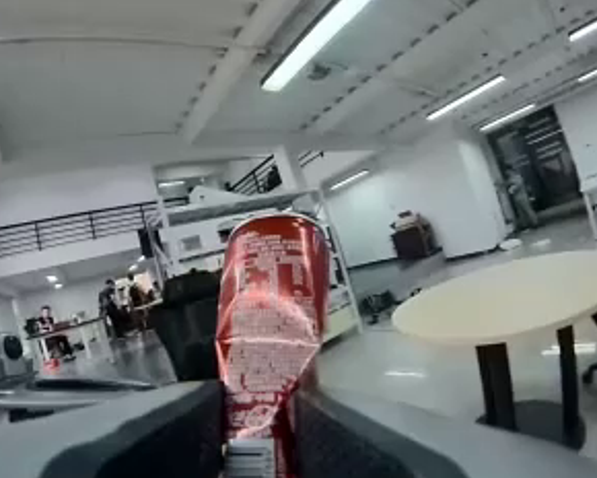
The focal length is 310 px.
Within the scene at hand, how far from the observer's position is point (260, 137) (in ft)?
12.343

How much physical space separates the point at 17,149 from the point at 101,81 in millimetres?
1143

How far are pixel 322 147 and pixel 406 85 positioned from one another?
1.400 metres

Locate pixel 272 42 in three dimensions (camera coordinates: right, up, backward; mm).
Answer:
(-175, 1568, -2212)

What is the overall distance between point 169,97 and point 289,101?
1.377 metres

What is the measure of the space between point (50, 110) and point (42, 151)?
1.838ft

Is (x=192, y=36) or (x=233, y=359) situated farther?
(x=192, y=36)

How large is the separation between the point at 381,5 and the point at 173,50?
1.660 metres

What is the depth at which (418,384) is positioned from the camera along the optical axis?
2.116 meters

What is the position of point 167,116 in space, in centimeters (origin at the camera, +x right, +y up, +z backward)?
(-126.0, 120.4, -272.8)

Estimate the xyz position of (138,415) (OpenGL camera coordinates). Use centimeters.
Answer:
(-4.2, -4.8, -7.0)

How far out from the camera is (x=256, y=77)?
2.631 metres

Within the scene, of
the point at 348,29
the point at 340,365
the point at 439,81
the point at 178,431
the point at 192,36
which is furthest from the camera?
the point at 439,81

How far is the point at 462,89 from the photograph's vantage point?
4204 mm

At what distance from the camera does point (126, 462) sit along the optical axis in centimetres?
6.0

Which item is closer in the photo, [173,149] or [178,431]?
[178,431]

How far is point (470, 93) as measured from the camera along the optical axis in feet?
11.370

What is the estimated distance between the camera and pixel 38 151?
2.209 meters

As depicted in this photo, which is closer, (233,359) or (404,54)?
(233,359)

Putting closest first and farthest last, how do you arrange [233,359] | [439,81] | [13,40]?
1. [233,359]
2. [13,40]
3. [439,81]

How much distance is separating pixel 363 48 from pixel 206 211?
2.161m

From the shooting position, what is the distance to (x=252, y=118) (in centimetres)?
341.2

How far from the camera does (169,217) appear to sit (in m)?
2.490
